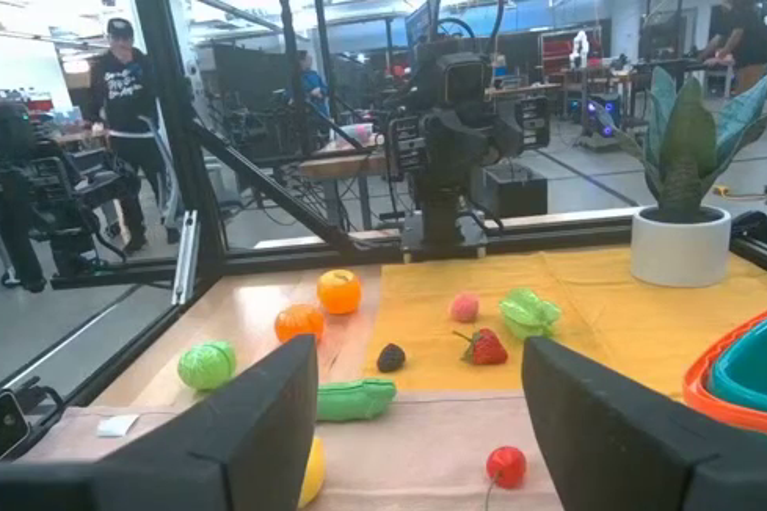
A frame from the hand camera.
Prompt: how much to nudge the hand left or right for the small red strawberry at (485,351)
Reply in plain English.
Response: In the left-right direction, the small red strawberry at (485,351) is displaced from the claw by 86 mm to the right.

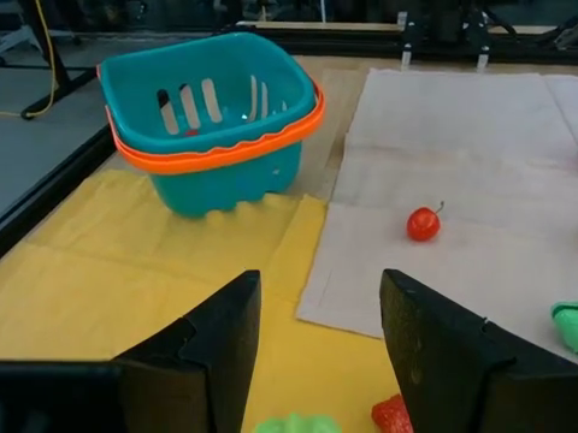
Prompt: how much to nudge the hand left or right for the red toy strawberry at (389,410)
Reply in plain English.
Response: In the left-right direction, the red toy strawberry at (389,410) is displaced from the claw by 41 mm to the right.

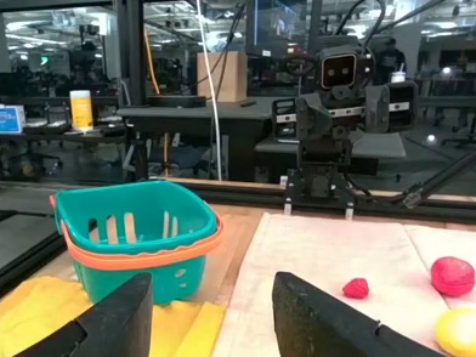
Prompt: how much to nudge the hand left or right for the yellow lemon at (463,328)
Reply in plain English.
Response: In the left-right direction, the yellow lemon at (463,328) is displaced from the claw by 233 mm to the right.

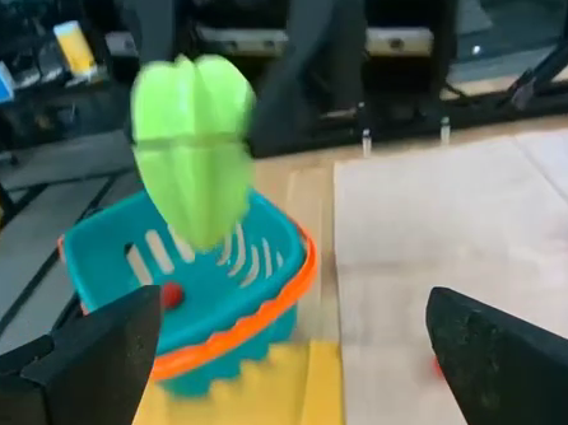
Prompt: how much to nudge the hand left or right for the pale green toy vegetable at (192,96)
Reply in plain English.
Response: In the left-right direction, the pale green toy vegetable at (192,96) is displaced from the claw by 34 mm to the left.

